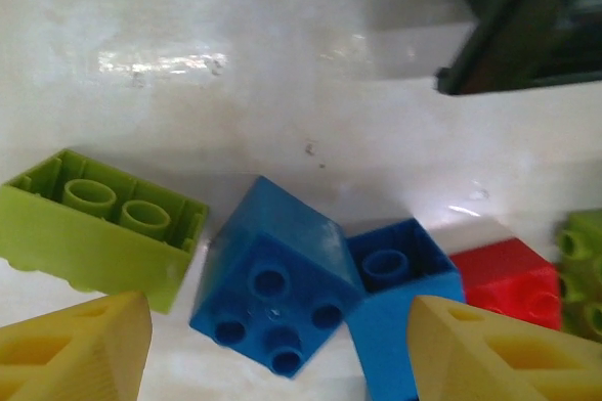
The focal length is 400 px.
Using column numbers that increase to the right, is the column of the blue square brick seen at (277, 287) the bigger number compared with the lime green brick seen at (93, 226)?
Answer: yes
If you rotated this photo by 180 degrees, would the lime green brick seen at (93, 226) be the lower of the two, compared with the blue square brick seen at (277, 287)?
Answer: yes
Would shifting the red brick seen at (508, 276) to the right, in the camera's view, reduce its clearance from the blue square brick seen at (277, 287)?
Answer: no
If the picture were mirrored top-to-bottom, would the blue square brick seen at (277, 287) then sit nearer the bottom edge than the lime green brick seen at (93, 226)?
Answer: no
Scanning the image right to left, which of the lime green brick seen at (93, 226) or the red brick seen at (508, 276) would the arm reach last?
Answer: the lime green brick
